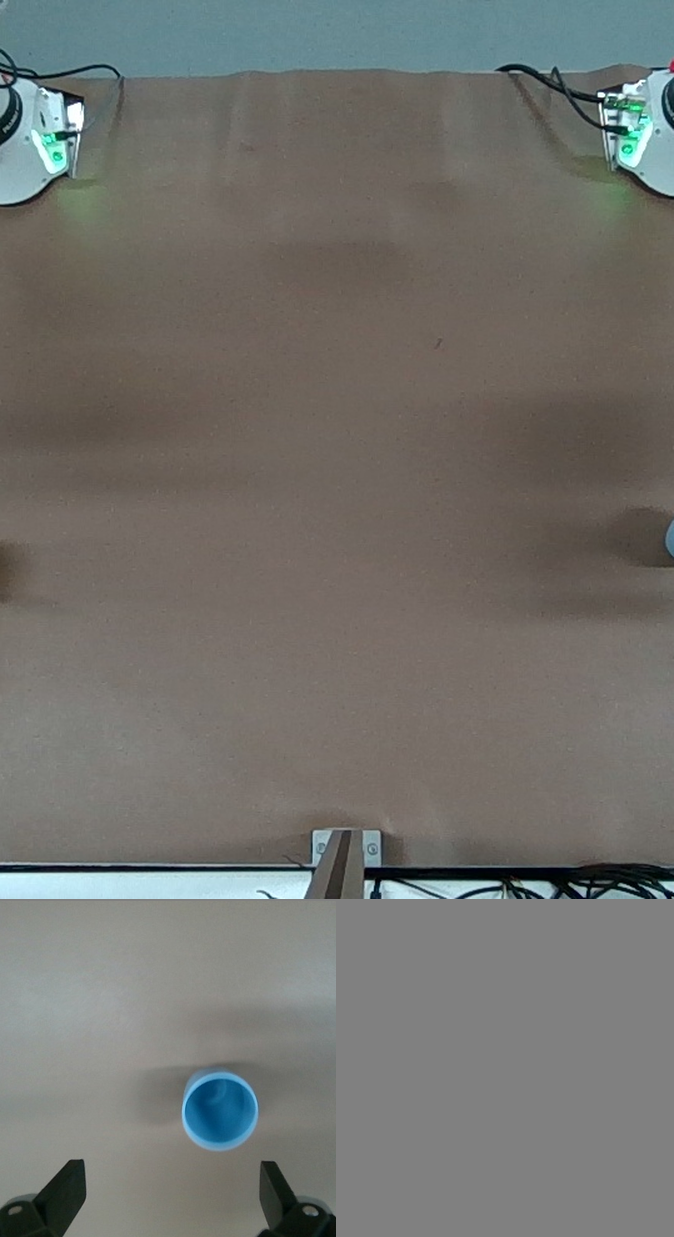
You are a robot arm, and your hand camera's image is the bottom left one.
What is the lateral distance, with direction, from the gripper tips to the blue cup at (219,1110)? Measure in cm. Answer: Right by 4.7 cm
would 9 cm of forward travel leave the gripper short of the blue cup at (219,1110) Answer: Yes
